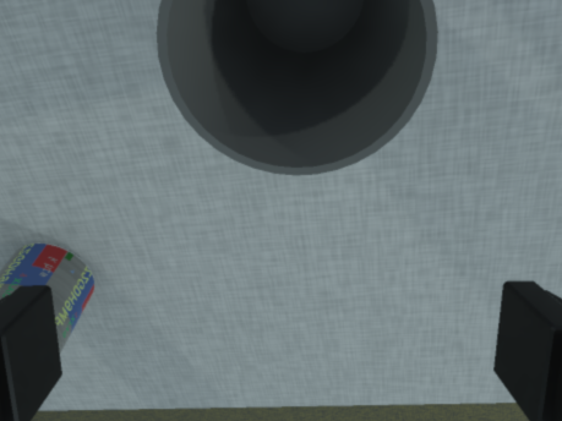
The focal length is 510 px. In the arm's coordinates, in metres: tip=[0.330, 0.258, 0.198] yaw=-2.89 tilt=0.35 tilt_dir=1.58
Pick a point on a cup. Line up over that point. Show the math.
Cup: pixel (296, 36)
Where the gripper would land: (299, 120)
Error right in the picture: about -0.004 m
Error up in the picture: about 0.016 m
Picture right, in the arm's axes = (cos(yaw), sin(yaw)) = (cos(-2.89), sin(-2.89)) = (-0.969, -0.249)
Picture up, in the arm's axes = (-sin(yaw), cos(yaw)) = (0.249, -0.969)
Move = error right * picture right + error up * picture up = -0.004 * (-0.969, -0.249) + 0.016 * (0.249, -0.969) = (0.008, -0.015) m
Goal = tip + move = (0.330, 0.258) + (0.008, -0.015) = (0.338, 0.243) m
Distance to move = sqrt(0.008^2 + (-0.015)^2) = 0.017 m
Lined up already (within 0.02 m)? 0.017 < 0.02, so yes
